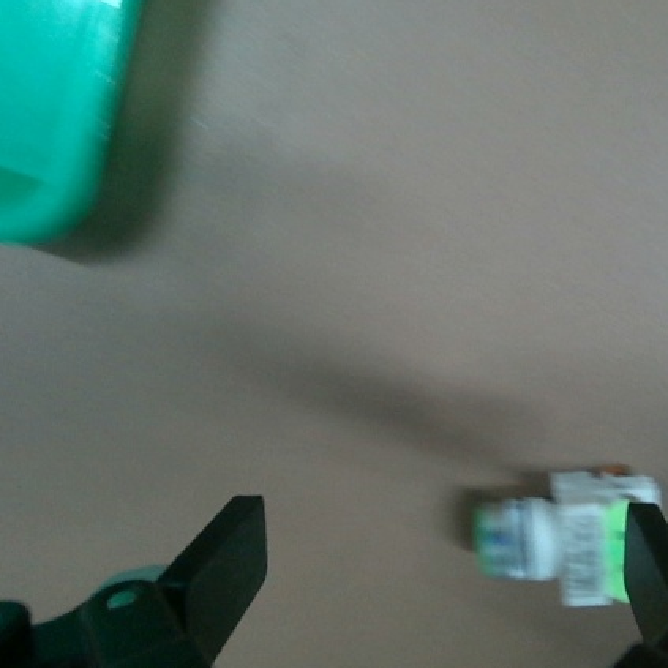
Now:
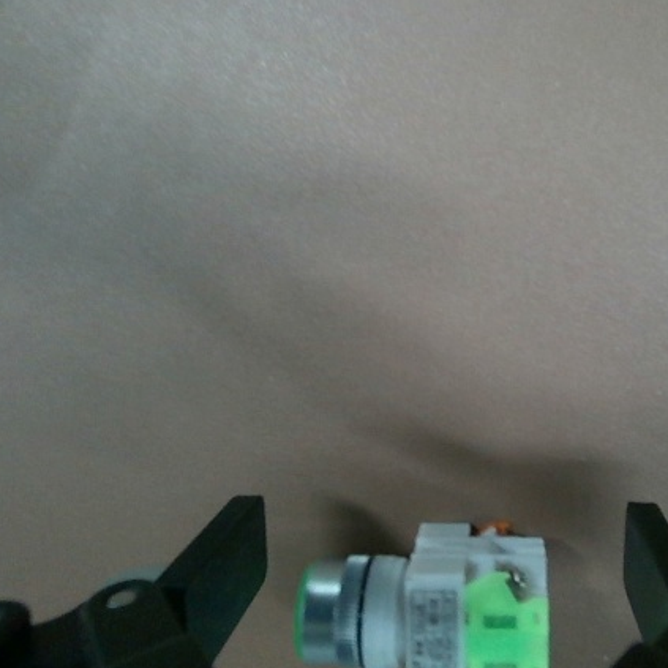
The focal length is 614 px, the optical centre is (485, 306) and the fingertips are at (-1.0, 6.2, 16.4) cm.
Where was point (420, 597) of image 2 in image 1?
[569, 522]
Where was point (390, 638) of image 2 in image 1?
[548, 554]
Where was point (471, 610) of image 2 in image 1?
[607, 528]
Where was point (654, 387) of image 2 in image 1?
out of view
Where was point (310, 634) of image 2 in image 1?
[488, 556]
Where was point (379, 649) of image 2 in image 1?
[540, 562]
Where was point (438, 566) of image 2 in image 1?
[576, 500]
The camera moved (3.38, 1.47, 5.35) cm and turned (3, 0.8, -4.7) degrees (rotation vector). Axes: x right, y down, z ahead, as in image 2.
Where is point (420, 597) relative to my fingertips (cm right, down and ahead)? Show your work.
Match in image 1: (569, 522)
Lens distortion: small
With the camera's turn undone = (569, 522) rotated by (-3, -0.8, 4.7) degrees = (542, 564)
Shift in x = 542 - 420 = 122 px
Pixels from centre = 542 - 485 = 57 px
Depth = (focal length * move right - pixels from centre * move ahead) / shift = (614 * 3.38 - 57 * 5.35) / 122 = (2075.32 - 304.95) / 122 = 1770.37 / 122 = 14.5 cm
Right of the camera = (x - centre x) * depth / focal length = (420 - 485) * 14.5 / 614 = -1.5 cm
Down from the camera = (y - centre y) * depth / focal length = (597 - 306) * 14.5 / 614 = 6.9 cm
Offset = (right, down, depth) - fingertips = (-1.5, 6.9, 14.5) - (-1.0, 6.2, 16.4) = (-0.5, 0.7, -1.9) cm
Between the fingers? yes
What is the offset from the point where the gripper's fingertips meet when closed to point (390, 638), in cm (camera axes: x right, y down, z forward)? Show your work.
Match in image 1: (548, 554)
Lens distortion: small
With the camera's turn undone = (548, 554) rotated by (-3, -0.8, 4.7) degrees = (518, 596)
Shift in x = 518 - 390 = 128 px
Pixels from centre = 518 - 485 = 33 px
Depth = (focal length * move right - pixels from centre * move ahead) / shift = (614 * 3.38 - 33 * 5.35) / 128 = (2075.32 - 176.55) / 128 = 1898.77 / 128 = 14.8 cm
Right of the camera = (x - centre x) * depth / focal length = (390 - 485) * 14.8 / 614 = -2.3 cm
Down from the camera = (y - centre y) * depth / focal length = (638 - 306) * 14.8 / 614 = 8.0 cm
Offset = (right, down, depth) - fingertips = (-2.3, 8.0, 14.8) - (-1.0, 6.2, 16.4) = (-1.3, 1.8, -1.6) cm
Between the fingers? maybe
